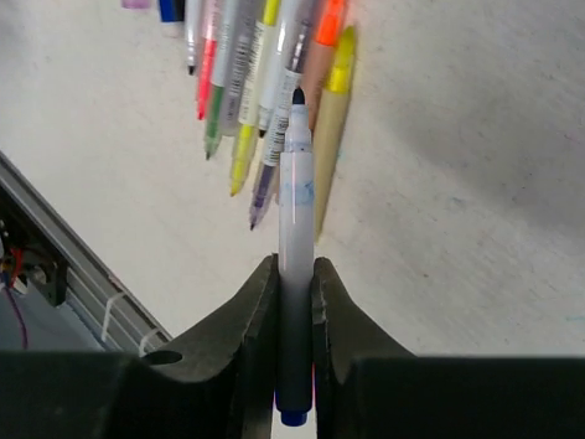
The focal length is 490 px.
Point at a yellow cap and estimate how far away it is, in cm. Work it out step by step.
Location: (338, 83)
Edges: (336, 91), (353, 26)
Apparent size = sqrt((353 - 336)^2 + (91 - 26)^2) = 67 px
Real size ≈ 2.6 cm
Distance from the camera = focal length * real size / apparent size = 490 * 2.6 / 67 = 19.0 cm
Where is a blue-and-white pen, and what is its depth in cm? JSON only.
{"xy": [295, 261], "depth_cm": 12.3}
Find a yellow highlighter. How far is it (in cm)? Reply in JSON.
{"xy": [334, 108], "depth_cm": 20.0}
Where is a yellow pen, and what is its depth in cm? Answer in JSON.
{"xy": [239, 155], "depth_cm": 24.5}
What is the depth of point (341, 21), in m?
0.19
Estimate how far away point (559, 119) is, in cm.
16.0
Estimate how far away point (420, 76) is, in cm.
18.3
